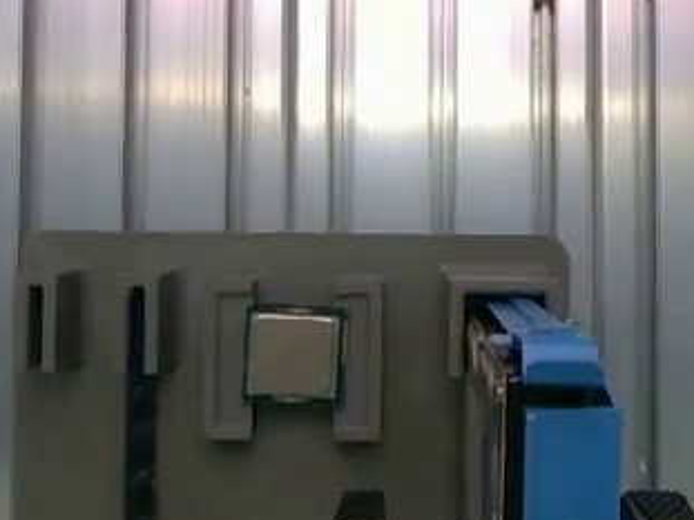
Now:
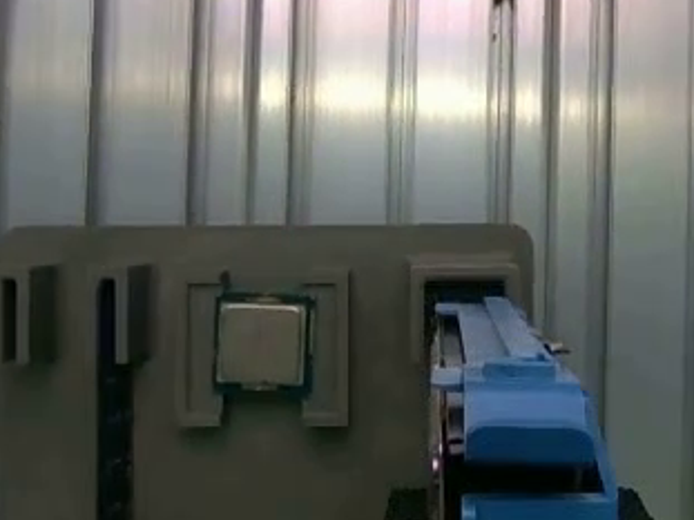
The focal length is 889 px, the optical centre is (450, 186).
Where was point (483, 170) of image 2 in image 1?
[527, 182]
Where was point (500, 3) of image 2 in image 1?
[540, 9]
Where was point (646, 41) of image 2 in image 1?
[687, 44]
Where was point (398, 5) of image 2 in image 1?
[436, 12]
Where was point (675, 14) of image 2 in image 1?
out of view
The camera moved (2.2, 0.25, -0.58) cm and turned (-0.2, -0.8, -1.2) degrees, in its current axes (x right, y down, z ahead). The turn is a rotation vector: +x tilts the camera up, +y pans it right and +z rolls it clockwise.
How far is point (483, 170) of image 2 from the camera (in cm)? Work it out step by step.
Same point in image 1: (527, 182)
Lens distortion: small
With the camera's turn undone = (527, 182) rotated by (0.2, 0.8, 1.2) degrees = (540, 181)
Parallax in x = 540 - 483 = 57 px
Pixels from centre = 540 - 450 = 90 px
Depth = (focal length * move right - pixels from centre * move ahead) / parallax = (889 * 2.2 - 90 * (-0.58)) / 57 = (1955.8 - (-52.2)) / 57 = 2008 / 57 = 35.2 cm
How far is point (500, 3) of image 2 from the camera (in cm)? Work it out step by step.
Same point in image 1: (540, 9)
Lens distortion: small
With the camera's turn undone = (540, 9) rotated by (0.2, 0.8, 1.2) degrees = (556, 8)
Parallax in x = 556 - 500 = 56 px
Pixels from centre = 556 - 450 = 106 px
Depth = (focal length * move right - pixels from centre * move ahead) / parallax = (889 * 2.2 - 106 * (-0.58)) / 56 = (1955.8 - (-61.48)) / 56 = 2017.28 / 56 = 36.0 cm
